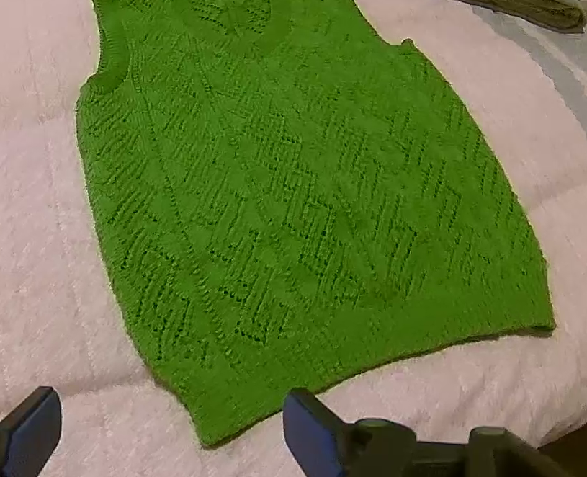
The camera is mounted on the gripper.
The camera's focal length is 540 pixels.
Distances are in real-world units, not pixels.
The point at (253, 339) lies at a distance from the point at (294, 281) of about 5.8 cm.
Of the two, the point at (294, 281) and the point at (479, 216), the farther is the point at (479, 216).
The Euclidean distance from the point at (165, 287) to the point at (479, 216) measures 29.8 cm.
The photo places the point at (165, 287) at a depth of 39.8 cm.
